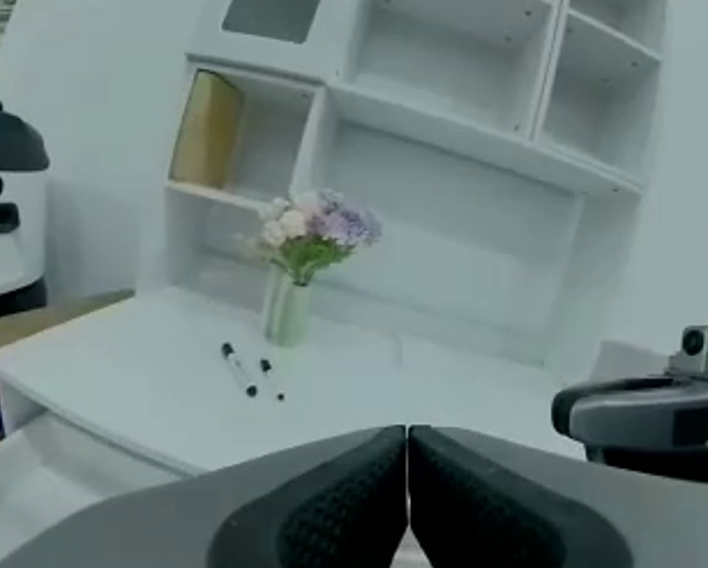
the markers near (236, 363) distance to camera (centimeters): 58.6
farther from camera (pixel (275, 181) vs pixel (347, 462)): pixel (275, 181)
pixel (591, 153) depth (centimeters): 80.5
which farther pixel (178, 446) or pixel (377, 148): pixel (377, 148)
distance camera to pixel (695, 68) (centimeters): 68.0
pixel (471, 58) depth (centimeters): 79.3
